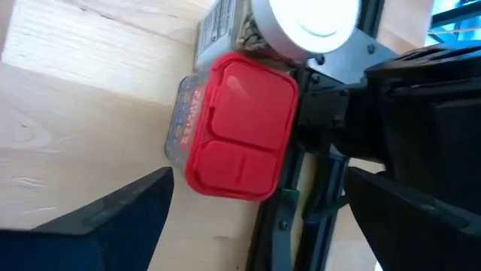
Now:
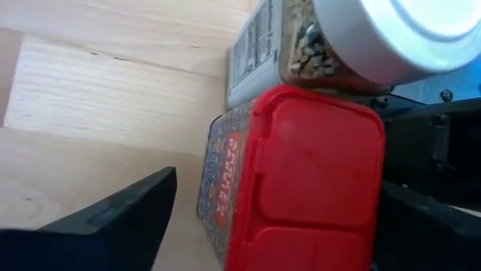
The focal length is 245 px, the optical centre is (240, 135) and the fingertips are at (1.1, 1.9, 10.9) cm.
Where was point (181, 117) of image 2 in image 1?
[157, 73]
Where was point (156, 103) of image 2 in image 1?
[137, 59]
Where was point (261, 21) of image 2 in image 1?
[223, 5]
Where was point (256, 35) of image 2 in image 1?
[219, 15]
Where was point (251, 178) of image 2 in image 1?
[207, 109]
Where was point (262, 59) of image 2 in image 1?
[222, 33]
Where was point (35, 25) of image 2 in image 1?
out of view
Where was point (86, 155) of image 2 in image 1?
[75, 95]
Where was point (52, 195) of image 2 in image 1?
[45, 125]
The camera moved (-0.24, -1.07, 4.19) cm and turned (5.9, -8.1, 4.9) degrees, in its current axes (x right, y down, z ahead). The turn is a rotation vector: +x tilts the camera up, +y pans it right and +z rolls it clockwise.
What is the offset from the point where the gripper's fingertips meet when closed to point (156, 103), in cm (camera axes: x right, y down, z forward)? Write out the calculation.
Match in image 1: (137, 59)
Lens distortion: small
Corrected for the turn = (137, 59) rotated by (-5.9, 8.1, -4.9) degrees = (173, 96)
Disparity in x = 173 - 156 = 17 px
Pixels from centre = 173 - 240 = -67 px
Depth = (focal length · move right - pixels from centre · move ahead) / disparity = (245 · (-0.24) - (-67) · 4.19) / 17 = (-58.8 - (-280.73)) / 17 = 221.93 / 17 = 13.1 cm
Right of the camera = (x - centre x) · depth / focal length = (156 - 240) · 13.1 / 245 = -4.5 cm
Down from the camera = (y - centre y) · depth / focal length = (103 - 135) · 13.1 / 245 = -1.7 cm
From the fingertips = (right, down, depth) - fingertips = (-4.5, -1.7, 13.1) - (1.1, 1.9, 10.9) = (-5.6, -3.6, 2.2) cm
Is that point where the fingertips would close? no
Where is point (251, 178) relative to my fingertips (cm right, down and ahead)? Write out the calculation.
Match in image 1: (207, 109)
Lens distortion: small
Corrected for the turn = (207, 109) rotated by (-5.9, 8.1, -4.9) degrees = (241, 136)
Disparity in y = 136 - 178 = -42 px
Pixels from centre = 136 - 135 = 1 px
Depth = (focal length · move down - pixels from centre · move ahead) / disparity = (245 · (-1.07) - 1 · 4.19) / (-42) = (-262.15 - 4.19) / (-42) = -266.34 / (-42) = 6.3 cm
Right of the camera = (x - centre x) · depth / focal length = (251 - 240) · 6.3 / 245 = 0.3 cm
Down from the camera = (y - centre y) · depth / focal length = (178 - 135) · 6.3 / 245 = 1.1 cm
From the fingertips = (right, down, depth) - fingertips = (0.3, 1.1, 6.3) - (1.1, 1.9, 10.9) = (-0.8, -0.8, -4.6) cm
Is that point where the fingertips would close? no
